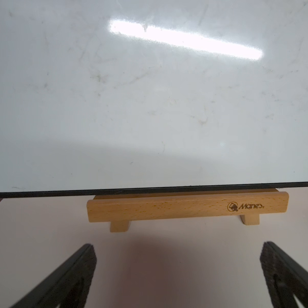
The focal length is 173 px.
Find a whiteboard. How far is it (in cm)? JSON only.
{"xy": [173, 93], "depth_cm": 15.3}
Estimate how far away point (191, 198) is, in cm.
16.3
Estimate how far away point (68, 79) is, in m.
0.143
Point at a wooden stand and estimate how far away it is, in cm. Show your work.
Location: (187, 206)
Endpoints: (88, 214), (287, 206)
Span in pixels = √((287 - 88)² + (214 - 206)²) = 199 px
Actual span ≈ 18.9 cm
Distance from the camera = focal length · actual span / span in pixels = 173 · 18.9 / 199 = 16.4 cm
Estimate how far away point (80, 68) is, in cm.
14.2
